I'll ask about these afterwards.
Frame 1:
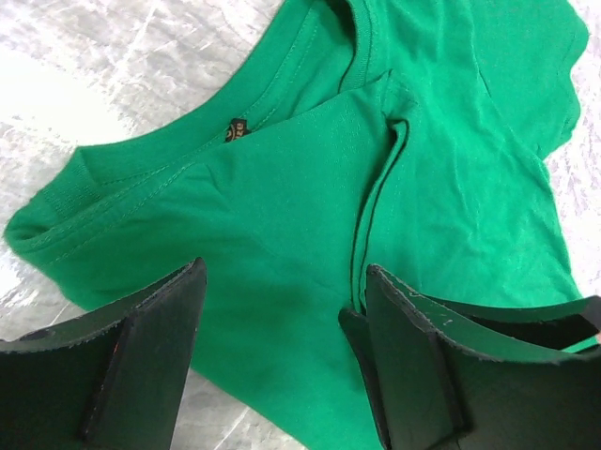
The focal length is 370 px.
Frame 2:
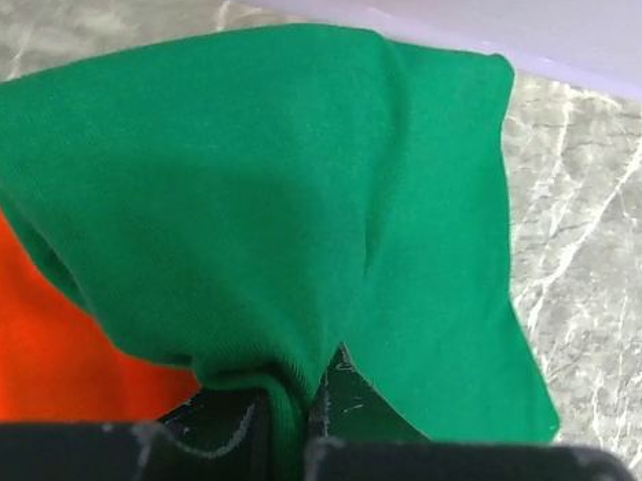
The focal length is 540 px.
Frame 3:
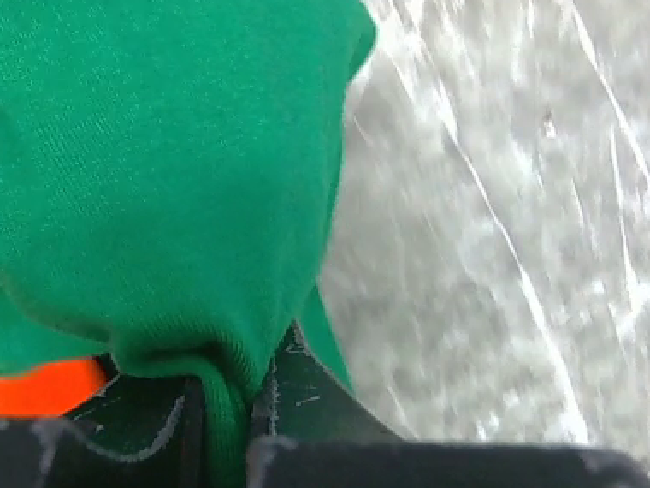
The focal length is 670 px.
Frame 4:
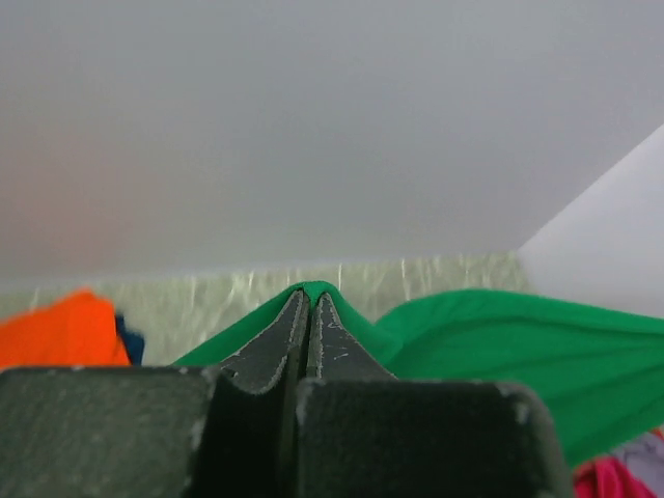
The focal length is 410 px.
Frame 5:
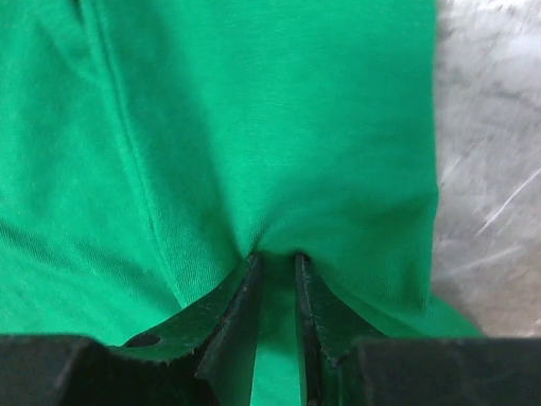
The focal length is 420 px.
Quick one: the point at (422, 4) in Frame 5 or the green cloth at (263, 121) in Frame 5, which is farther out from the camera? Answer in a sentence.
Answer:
The green cloth at (263, 121) in Frame 5 is further.
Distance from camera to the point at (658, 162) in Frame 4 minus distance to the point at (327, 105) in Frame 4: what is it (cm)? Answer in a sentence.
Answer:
That's about 24.8 cm.
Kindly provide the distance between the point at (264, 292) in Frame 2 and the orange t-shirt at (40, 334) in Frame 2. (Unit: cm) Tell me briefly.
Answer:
Just about 10.9 cm.
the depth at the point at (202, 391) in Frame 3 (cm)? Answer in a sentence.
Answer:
Its depth is about 9.0 cm.
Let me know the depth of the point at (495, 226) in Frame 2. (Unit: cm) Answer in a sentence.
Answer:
It's about 29.9 cm away.
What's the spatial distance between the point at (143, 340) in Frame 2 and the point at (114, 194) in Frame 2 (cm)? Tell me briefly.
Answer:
3.8 cm or so.
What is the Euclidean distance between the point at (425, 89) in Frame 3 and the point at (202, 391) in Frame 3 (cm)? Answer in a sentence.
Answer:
It comes to 30.7 cm.
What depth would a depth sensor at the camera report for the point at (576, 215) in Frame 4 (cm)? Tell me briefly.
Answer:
Approximately 88.7 cm.
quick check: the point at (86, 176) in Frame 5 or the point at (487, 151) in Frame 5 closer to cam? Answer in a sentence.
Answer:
The point at (487, 151) in Frame 5 is in front.
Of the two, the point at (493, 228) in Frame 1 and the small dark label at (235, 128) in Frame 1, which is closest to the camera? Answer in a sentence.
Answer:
The small dark label at (235, 128) in Frame 1 sits closer.
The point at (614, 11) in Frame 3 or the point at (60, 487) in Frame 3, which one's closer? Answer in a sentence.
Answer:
The point at (60, 487) in Frame 3 is nearer the lens.
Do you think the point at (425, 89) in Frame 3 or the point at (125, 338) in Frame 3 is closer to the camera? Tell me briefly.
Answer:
Going with the point at (125, 338) in Frame 3.
